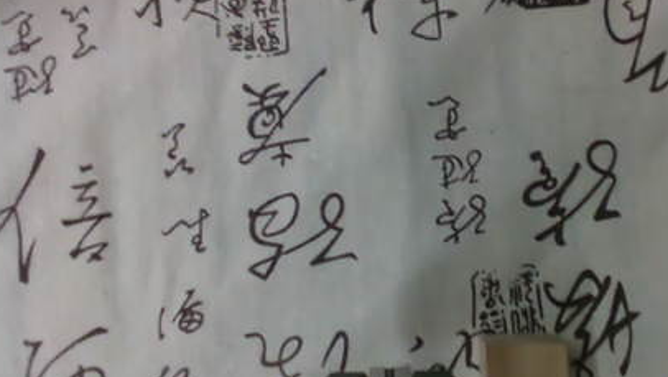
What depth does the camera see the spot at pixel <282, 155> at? around 11.6 inches
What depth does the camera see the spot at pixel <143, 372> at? around 11.5 inches
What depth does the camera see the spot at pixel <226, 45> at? around 11.9 inches
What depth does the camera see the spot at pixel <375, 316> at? around 11.3 inches
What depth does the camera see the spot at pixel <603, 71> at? around 11.3 inches
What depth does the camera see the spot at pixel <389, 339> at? around 11.2 inches
